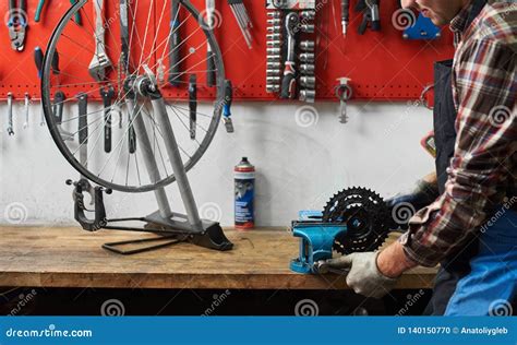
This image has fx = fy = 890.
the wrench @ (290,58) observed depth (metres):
2.85
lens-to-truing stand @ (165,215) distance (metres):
2.77
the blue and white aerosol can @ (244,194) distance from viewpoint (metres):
2.91
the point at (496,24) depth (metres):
1.96
